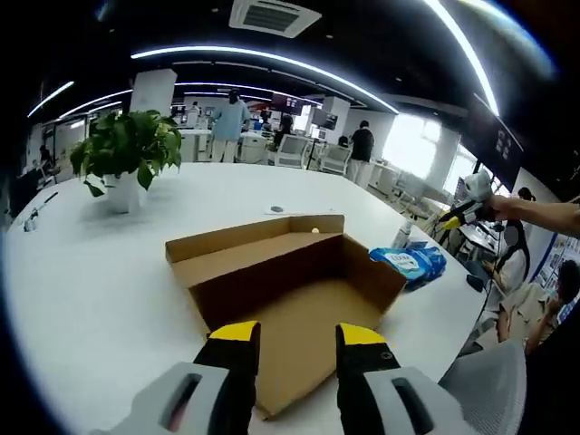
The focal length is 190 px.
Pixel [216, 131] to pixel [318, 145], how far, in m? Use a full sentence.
A straight line from pixel [216, 131] to pixel [318, 145] would be 1.99m long.
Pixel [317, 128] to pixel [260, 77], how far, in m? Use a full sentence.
A straight line from pixel [317, 128] to pixel [260, 77] would be 2.97m long.
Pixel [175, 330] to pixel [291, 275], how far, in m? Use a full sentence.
A straight line from pixel [175, 330] to pixel [291, 275] would be 0.21m long.
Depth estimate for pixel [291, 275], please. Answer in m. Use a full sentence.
Pixel [291, 275] sits 0.32m from the camera.
